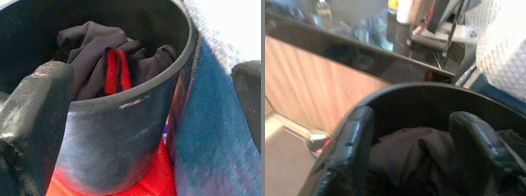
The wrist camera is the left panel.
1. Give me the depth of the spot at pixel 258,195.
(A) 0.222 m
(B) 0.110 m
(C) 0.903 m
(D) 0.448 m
A
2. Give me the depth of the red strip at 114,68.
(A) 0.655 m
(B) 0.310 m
B
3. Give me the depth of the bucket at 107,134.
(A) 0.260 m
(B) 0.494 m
A
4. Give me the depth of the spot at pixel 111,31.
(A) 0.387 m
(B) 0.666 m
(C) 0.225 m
A
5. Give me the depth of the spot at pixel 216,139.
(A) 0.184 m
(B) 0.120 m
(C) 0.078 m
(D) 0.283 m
D
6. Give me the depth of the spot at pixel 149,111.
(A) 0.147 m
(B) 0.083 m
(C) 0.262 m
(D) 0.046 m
C
